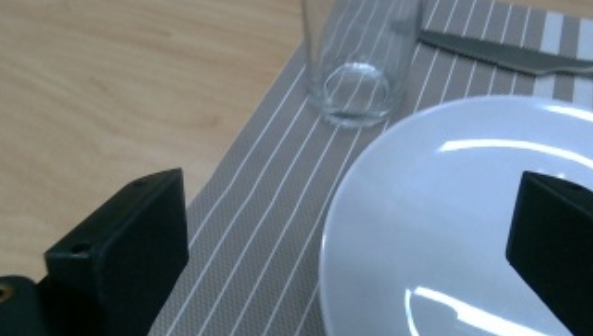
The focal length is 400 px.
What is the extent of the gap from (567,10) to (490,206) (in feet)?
0.63

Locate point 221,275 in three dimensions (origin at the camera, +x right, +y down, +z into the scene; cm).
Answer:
(-3.5, 5.0, 18.8)

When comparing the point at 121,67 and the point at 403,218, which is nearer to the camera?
the point at 403,218

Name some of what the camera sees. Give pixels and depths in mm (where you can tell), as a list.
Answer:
- striped placemat (286,221): 202 mm
- empty white plate (488,231): 191 mm
- empty glass (360,36)
- knife (555,64): 251 mm

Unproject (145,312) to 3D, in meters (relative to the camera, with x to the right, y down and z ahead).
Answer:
(-0.029, 0.028, 0.078)

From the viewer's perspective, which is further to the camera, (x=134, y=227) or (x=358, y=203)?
(x=358, y=203)

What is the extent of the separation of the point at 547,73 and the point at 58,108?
0.31 m

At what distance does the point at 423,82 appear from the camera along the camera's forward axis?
9.95 inches

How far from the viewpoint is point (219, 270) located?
0.19 metres

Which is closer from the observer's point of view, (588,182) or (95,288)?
(95,288)

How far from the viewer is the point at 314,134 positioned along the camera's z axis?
0.23 meters

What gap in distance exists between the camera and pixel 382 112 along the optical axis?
8.92 inches

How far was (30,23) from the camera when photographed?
0.31 meters

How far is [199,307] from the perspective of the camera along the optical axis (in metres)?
0.18

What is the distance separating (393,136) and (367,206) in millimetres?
42

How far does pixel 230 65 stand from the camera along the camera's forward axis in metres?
0.27

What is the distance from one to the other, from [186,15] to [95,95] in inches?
3.67

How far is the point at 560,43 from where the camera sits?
0.27 metres
